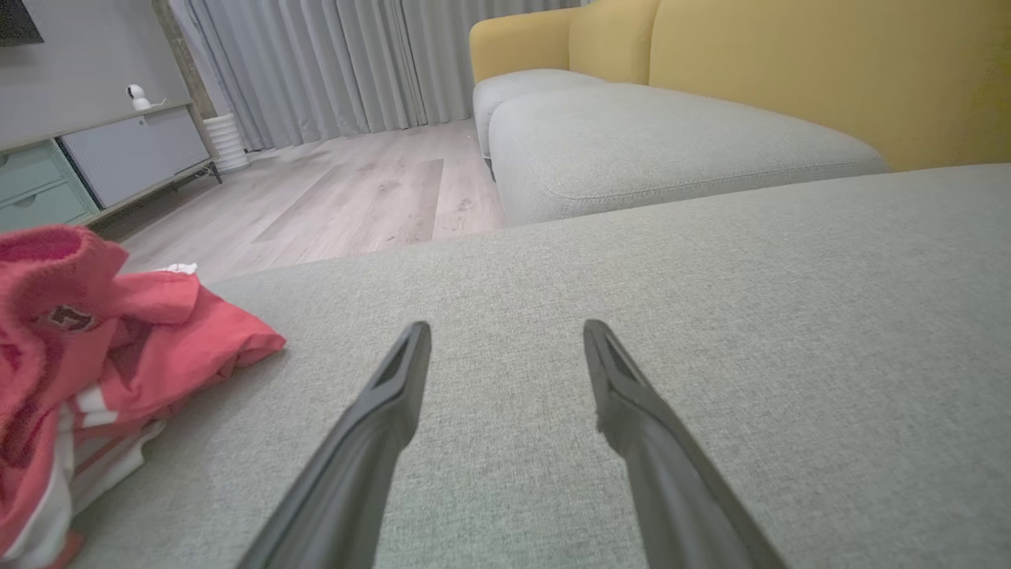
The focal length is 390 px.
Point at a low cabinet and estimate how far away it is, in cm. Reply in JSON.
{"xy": [87, 165], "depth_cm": 150.2}
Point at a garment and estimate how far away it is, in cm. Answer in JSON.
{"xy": [103, 340], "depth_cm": 16.8}
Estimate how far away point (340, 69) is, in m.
3.024
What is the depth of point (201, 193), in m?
2.275
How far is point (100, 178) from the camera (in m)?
1.564
